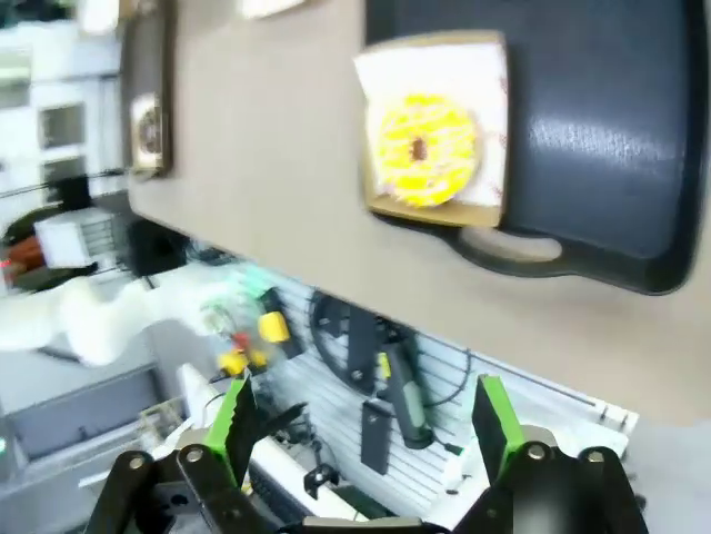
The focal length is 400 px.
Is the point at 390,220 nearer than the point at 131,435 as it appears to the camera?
Yes

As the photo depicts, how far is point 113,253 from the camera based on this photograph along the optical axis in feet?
5.53

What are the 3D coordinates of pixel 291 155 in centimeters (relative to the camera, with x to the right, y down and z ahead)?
(-7.9, -14.7, 46.9)

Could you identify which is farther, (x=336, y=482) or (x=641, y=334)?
(x=336, y=482)

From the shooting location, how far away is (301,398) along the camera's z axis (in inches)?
33.86

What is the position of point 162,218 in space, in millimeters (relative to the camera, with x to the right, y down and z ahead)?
(-418, -125, 795)

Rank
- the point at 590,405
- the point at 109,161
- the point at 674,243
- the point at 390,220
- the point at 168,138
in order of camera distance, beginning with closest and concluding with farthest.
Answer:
the point at 674,243 < the point at 390,220 < the point at 590,405 < the point at 168,138 < the point at 109,161

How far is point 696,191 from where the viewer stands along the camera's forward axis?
19.3 centimetres

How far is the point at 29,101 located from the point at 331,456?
12.678 ft

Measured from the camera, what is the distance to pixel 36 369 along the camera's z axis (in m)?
3.09

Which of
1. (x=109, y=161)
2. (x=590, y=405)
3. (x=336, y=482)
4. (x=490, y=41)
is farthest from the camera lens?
(x=109, y=161)

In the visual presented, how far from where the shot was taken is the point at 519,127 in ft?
0.92

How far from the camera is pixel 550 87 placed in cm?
25.4

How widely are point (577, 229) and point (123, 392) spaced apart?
4.73 meters

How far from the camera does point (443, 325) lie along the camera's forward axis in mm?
384

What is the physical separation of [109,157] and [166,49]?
348.6 centimetres

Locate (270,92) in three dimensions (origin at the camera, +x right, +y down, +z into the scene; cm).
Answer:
(-10.9, -23.1, 46.4)

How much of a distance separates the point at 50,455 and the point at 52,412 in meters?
0.51

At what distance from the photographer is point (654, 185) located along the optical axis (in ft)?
0.73

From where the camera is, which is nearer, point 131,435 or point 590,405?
point 590,405

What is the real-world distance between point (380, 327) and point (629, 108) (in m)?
0.45

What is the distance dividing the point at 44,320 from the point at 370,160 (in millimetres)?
749

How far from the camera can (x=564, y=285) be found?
29.2 cm
